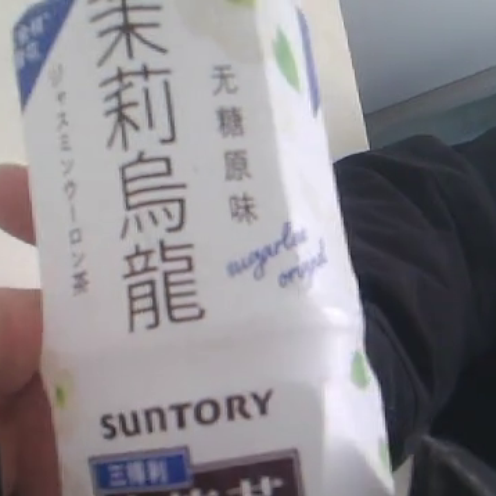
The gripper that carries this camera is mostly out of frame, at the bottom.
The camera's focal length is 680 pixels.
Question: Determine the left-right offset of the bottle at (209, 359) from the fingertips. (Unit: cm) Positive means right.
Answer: -0.1

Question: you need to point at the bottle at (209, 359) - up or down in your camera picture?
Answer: up

